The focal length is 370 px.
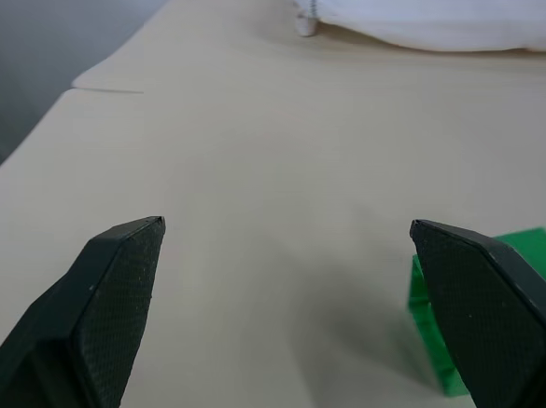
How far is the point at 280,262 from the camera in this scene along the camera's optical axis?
146 mm

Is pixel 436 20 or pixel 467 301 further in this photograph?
pixel 436 20

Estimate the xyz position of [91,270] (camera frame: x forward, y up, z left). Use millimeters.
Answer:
(65, -12, 33)

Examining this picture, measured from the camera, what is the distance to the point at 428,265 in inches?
3.71

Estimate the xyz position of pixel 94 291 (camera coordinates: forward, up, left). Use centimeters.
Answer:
(6.1, -1.5, 3.0)

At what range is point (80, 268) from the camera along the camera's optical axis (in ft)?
0.215

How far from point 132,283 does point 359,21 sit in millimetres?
297

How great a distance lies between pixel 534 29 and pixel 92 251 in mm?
306

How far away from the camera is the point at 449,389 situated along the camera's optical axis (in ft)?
0.343

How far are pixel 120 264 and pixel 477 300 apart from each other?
7.0 centimetres

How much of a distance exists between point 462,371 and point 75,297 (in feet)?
0.250

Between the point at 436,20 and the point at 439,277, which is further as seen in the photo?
the point at 436,20

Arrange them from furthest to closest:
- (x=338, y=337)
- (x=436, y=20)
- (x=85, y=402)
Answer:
(x=436, y=20), (x=338, y=337), (x=85, y=402)

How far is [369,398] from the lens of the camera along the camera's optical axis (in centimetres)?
10.8

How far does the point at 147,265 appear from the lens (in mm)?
88

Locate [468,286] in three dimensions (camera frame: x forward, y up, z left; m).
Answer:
(0.075, -0.017, -0.040)

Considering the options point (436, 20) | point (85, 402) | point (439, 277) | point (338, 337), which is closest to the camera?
point (85, 402)

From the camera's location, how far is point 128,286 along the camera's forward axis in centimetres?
7.3

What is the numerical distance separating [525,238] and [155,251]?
10.9cm

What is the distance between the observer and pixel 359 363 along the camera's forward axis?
11.7cm

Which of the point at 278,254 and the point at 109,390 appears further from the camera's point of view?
the point at 278,254

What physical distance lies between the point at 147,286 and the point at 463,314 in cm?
7.0

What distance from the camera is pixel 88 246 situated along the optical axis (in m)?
0.072
